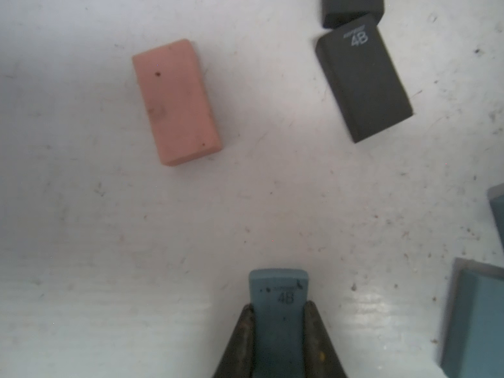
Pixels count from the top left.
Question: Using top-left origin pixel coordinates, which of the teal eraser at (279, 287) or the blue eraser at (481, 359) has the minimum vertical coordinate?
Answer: The teal eraser

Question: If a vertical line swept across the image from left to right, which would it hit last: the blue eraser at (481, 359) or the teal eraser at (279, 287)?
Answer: The blue eraser

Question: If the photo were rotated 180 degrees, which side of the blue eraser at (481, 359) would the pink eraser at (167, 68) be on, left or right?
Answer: Right

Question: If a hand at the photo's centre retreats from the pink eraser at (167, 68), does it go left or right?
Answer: Right

